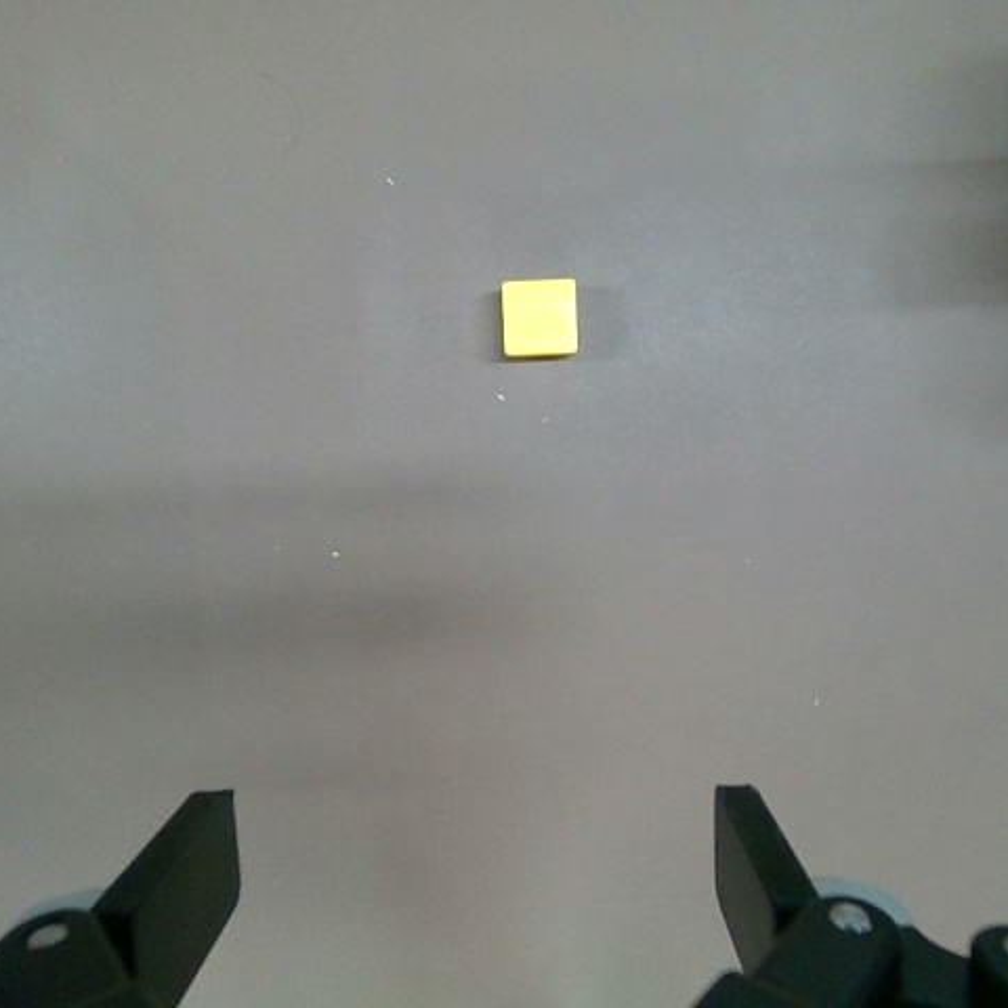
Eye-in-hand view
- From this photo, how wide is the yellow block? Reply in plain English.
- It's about 1.9 inches across.
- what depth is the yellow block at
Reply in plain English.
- About 21.5 inches.
